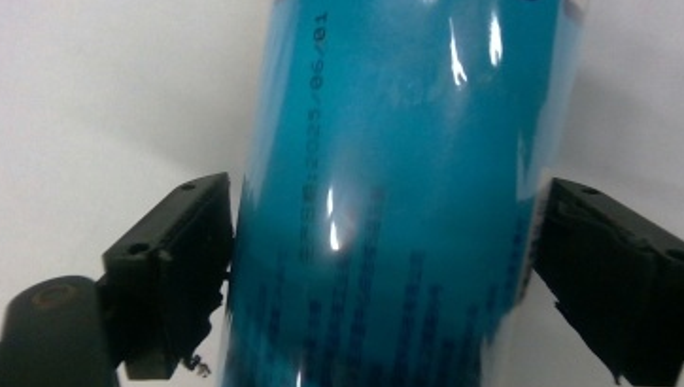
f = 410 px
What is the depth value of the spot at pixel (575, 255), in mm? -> 77
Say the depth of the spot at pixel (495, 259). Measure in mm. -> 62
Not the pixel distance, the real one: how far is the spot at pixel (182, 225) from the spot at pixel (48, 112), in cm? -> 8.6
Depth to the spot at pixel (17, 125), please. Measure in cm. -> 12.5
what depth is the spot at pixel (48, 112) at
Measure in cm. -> 12.3
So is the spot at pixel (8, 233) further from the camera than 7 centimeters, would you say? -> Yes.
